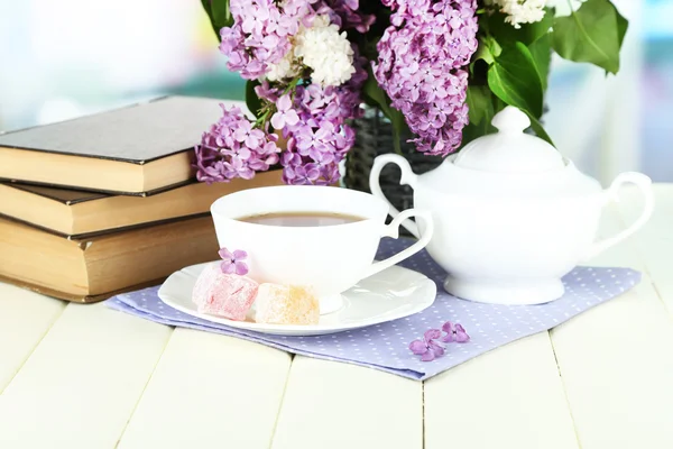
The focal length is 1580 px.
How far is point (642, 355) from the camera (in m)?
0.913
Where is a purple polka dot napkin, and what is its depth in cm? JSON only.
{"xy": [408, 329], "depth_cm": 93.7}
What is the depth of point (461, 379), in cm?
87.6
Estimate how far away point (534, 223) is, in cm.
94.7
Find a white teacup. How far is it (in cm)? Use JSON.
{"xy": [312, 244], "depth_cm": 91.2}
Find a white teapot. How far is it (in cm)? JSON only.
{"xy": [510, 214], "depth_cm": 94.4}
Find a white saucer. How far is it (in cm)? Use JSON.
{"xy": [351, 315], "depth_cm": 93.9}
